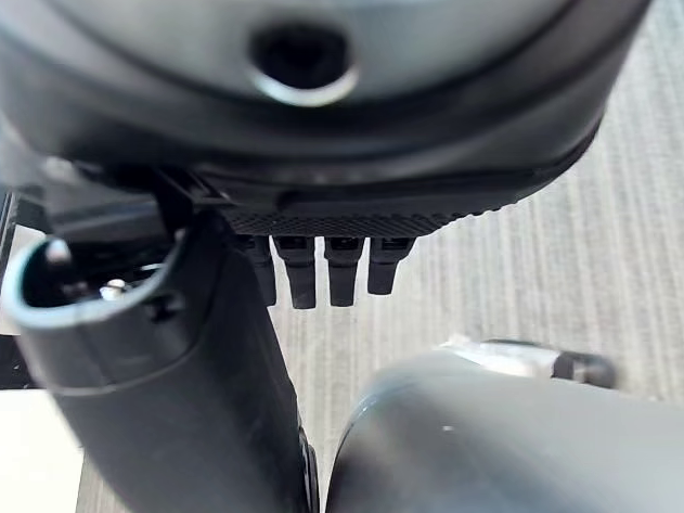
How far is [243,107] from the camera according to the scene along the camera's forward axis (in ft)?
0.155

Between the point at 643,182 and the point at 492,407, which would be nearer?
the point at 492,407

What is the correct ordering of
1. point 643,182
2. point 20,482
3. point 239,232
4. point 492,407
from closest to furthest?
point 239,232
point 492,407
point 643,182
point 20,482

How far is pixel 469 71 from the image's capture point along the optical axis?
4.6cm

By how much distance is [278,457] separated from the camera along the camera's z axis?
71 mm

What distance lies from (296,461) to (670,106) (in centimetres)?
77.2

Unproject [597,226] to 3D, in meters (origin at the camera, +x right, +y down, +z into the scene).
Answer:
(0.427, -0.050, 0.549)

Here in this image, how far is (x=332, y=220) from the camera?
79mm

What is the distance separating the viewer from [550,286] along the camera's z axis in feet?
1.850

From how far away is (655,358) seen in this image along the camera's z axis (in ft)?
1.584

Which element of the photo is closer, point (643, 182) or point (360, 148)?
point (360, 148)

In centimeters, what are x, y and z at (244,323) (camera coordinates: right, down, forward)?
(-1.9, 1.3, 6.2)

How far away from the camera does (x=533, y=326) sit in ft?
1.849

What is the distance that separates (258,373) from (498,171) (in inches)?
2.35

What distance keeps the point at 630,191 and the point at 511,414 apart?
0.598 meters

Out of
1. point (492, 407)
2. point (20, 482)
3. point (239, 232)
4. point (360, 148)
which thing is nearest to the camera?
point (360, 148)

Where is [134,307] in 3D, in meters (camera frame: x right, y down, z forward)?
(-0.029, 0.007, 0.046)

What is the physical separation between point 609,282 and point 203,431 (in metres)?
0.656

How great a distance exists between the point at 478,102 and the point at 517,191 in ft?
0.091

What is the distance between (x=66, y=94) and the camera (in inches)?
1.73

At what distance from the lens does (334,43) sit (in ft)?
0.144

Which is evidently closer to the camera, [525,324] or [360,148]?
[360,148]
